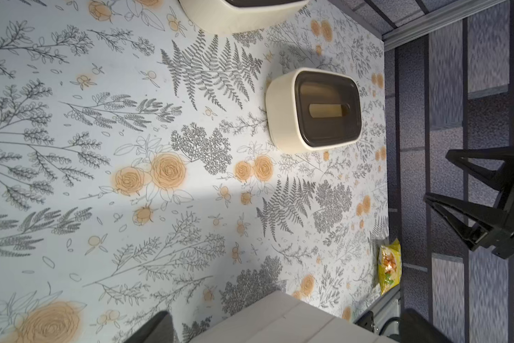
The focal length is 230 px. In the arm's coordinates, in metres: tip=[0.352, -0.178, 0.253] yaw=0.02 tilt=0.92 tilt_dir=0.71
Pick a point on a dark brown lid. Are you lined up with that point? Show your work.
Dark brown lid: pixel (326, 93)
Going straight down, the gripper lands at: (136, 247)
Offset right in the picture ≈ 0.254 m
Offset up in the picture ≈ 0.217 m
Picture right, in the arm's axes = (cos(yaw), sin(yaw)) = (cos(0.02), sin(0.02)) = (1.000, 0.020)
Picture up, in the arm's axes = (-sin(yaw), cos(yaw)) = (-0.020, 1.000)
Move = offset right · picture right + offset up · picture up = 0.254 · (1.000, 0.020) + 0.217 · (-0.020, 1.000) = (0.250, 0.222) m
Goal = tip + move = (0.352, -0.178) + (0.250, 0.222) = (0.602, 0.044) m
Length of the move = √(0.250² + 0.222²) = 0.334 m
Lined up (within 0.02 m)? 0.334 ≥ 0.02, so no
